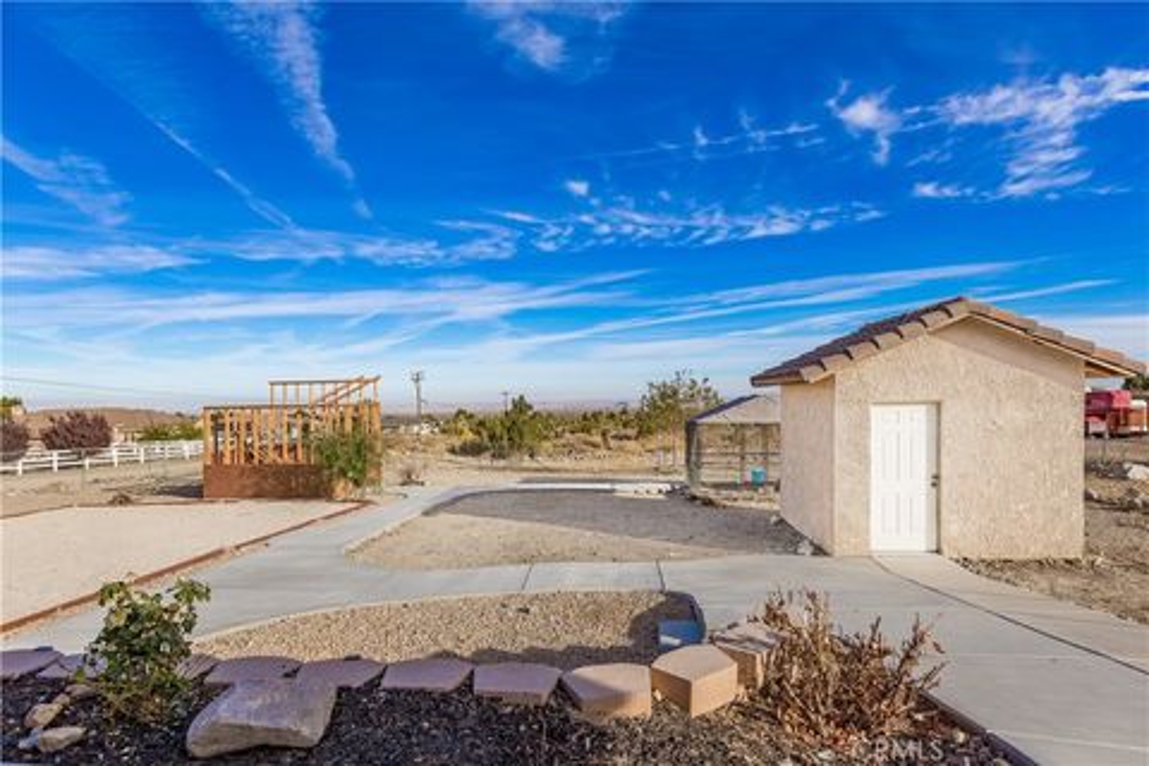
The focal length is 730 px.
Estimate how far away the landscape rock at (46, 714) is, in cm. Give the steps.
Edge pixels: (29, 728), (56, 702)
Physical span ≈ 20.6 cm
Apparent span = √((56 − 29)² + (728 − 702)²) = 37 px
Depth = focal length × physical span / apparent span = 730 × 20.6 / 37 = 406.4 cm
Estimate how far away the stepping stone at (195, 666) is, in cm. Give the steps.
Edge pixels: (209, 655), (186, 679)
Physical span ≈ 21.6 cm
Apparent span = √((209 − 186)² + (679 − 655)²) = 33 px
Depth = focal length × physical span / apparent span = 730 × 21.6 / 33 = 477.8 cm
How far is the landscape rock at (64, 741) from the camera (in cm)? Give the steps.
Edge pixels: (35, 743), (86, 733)
Physical span ≈ 26.2 cm
Apparent span = √((86 − 35)² + (743 − 733)²) = 52 px
Depth = focal length × physical span / apparent span = 730 × 26.2 / 52 = 367.8 cm
